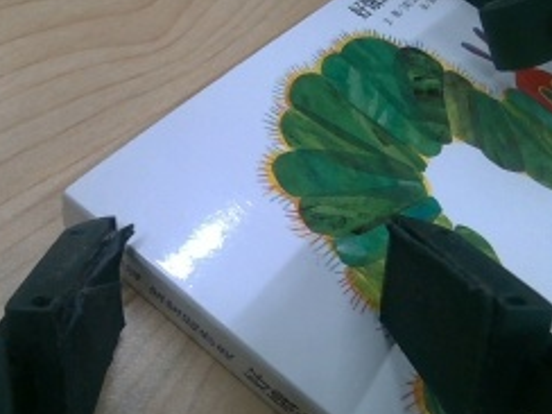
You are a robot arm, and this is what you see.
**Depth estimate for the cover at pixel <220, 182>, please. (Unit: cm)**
It's 10.3cm away.

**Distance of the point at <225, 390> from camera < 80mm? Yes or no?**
No.

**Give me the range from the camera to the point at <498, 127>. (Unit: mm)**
168mm or so.

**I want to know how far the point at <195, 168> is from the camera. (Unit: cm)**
Somewhere near 10.3cm.

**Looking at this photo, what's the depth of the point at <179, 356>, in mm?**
Around 107mm.

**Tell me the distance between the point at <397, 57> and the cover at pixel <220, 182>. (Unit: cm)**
roughly 10.0cm

